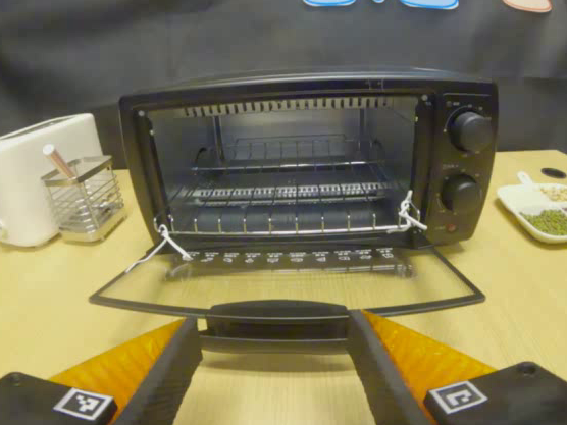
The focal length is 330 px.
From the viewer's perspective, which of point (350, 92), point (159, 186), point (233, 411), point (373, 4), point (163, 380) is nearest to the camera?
point (163, 380)

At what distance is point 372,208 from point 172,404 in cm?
31.6

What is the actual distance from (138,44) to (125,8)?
0.359 feet

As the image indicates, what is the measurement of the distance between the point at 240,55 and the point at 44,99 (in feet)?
1.702

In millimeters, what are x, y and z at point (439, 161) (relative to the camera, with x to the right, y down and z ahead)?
(146, -49, 276)

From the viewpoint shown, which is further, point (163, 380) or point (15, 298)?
point (15, 298)

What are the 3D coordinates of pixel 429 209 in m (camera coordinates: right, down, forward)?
(0.145, 0.000, 0.300)

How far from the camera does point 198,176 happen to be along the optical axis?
441 millimetres

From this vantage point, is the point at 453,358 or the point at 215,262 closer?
the point at 453,358

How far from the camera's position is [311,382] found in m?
0.208

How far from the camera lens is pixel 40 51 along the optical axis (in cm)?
54.4

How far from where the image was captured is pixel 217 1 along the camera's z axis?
1.734 ft

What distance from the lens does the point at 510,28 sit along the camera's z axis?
0.512m

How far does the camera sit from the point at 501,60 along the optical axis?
0.550m

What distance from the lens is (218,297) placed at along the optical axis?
0.998 ft

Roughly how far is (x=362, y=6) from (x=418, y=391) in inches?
28.01

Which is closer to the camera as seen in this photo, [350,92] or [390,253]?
[350,92]

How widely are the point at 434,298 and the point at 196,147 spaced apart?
0.371m

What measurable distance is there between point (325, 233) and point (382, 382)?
0.775ft

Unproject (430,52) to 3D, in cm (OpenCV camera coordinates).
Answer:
(32.4, -37.3, 56.5)

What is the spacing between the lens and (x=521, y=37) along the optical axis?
0.515m

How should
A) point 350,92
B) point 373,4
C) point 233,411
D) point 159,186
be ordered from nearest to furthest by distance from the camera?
point 233,411, point 350,92, point 159,186, point 373,4

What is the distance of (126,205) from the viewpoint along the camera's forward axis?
1.711 feet
